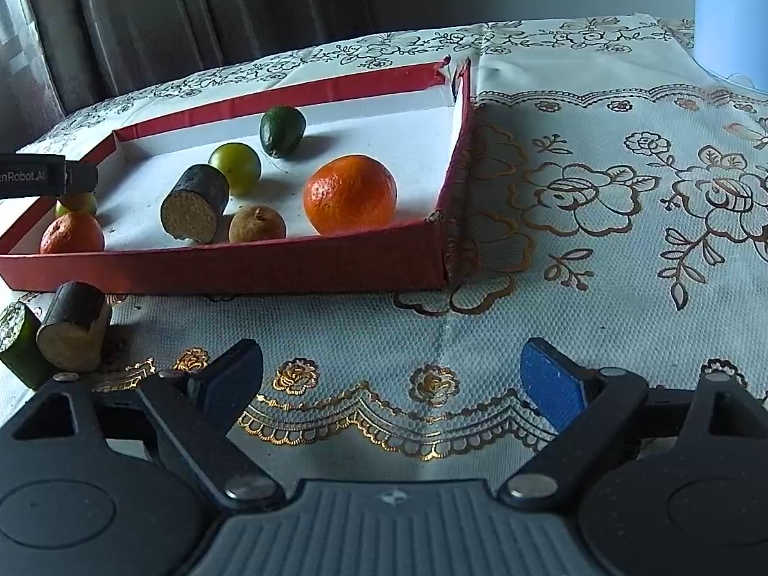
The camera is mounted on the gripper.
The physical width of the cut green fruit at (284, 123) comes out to 3.0 centimetres.
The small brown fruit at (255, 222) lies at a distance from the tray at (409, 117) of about 15.5 centimetres.
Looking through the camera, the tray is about 33.1 centimetres away.
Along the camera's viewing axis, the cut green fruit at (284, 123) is 31.2 centimetres out.
